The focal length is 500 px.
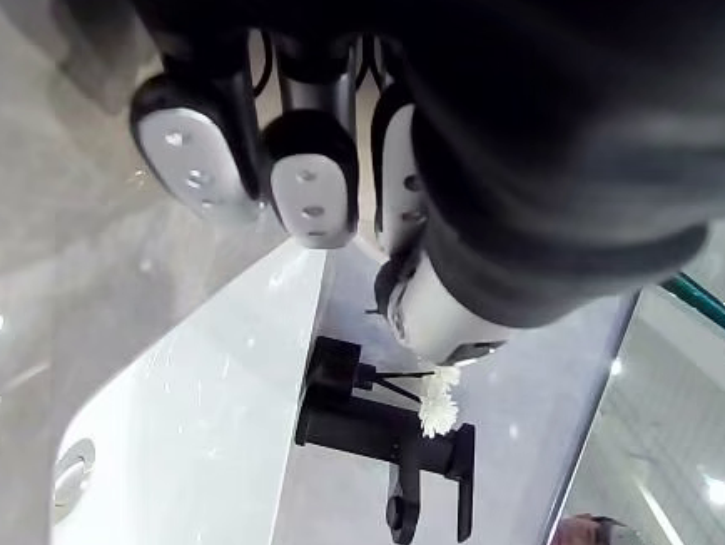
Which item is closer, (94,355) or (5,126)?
(5,126)

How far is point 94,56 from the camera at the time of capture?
0.10 meters

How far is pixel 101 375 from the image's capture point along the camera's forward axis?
0.17 metres

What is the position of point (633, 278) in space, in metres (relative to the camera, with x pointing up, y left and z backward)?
(-0.001, -0.041, -0.074)

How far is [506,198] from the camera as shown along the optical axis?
0.07 metres

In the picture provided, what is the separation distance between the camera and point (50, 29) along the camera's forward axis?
9.3 cm

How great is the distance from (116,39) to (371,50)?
0.165 ft

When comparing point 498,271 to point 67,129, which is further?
point 67,129

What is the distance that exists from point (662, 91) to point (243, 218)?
8.9cm

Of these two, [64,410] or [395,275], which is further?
[64,410]

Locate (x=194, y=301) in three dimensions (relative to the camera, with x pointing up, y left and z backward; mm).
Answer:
(-11, 61, -194)

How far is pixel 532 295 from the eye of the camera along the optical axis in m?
0.08

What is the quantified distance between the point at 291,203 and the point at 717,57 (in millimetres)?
77

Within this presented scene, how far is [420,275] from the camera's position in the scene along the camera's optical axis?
101mm

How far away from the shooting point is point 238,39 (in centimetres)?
8.3

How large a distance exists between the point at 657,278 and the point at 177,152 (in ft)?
0.28

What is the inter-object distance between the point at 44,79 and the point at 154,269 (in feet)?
0.25

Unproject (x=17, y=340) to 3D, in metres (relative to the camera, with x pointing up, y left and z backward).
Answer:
(-0.017, 0.085, -0.134)

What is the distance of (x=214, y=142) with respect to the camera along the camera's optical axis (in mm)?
95

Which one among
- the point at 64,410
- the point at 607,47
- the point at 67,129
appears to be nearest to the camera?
the point at 607,47

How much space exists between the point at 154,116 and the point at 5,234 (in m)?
0.06

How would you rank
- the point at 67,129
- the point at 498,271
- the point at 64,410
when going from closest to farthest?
1. the point at 498,271
2. the point at 67,129
3. the point at 64,410

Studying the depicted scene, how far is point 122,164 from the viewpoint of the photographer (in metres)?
0.12
